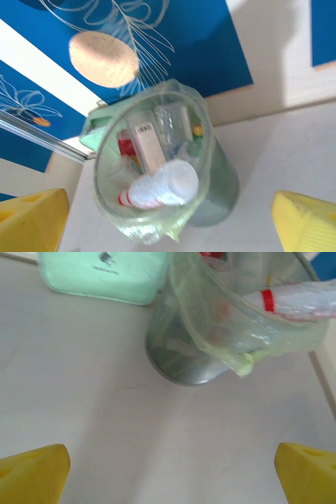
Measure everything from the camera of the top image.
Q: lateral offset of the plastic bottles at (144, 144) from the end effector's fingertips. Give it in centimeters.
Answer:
4.6 cm to the left
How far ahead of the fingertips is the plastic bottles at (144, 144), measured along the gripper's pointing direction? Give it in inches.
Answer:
About 10.2 in
